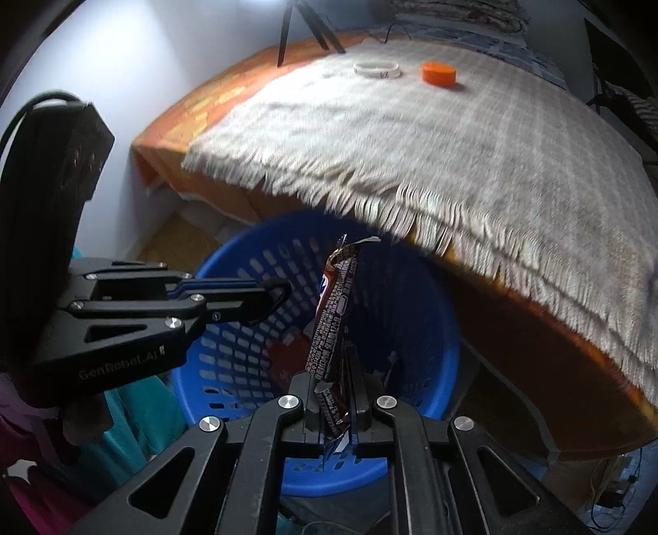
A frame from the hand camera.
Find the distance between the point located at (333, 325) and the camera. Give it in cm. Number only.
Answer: 8.1
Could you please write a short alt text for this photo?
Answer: A robotic gripper holds a brown wrapper over a blue plastic basket beside a cloth-covered surface.
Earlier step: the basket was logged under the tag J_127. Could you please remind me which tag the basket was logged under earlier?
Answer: J_127
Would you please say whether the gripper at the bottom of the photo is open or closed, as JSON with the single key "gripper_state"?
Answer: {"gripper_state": "closed"}
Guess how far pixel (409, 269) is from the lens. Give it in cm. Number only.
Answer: 21.0
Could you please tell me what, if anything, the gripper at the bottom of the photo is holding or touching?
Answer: It is holding a dark brown wrapper with printed text on it.
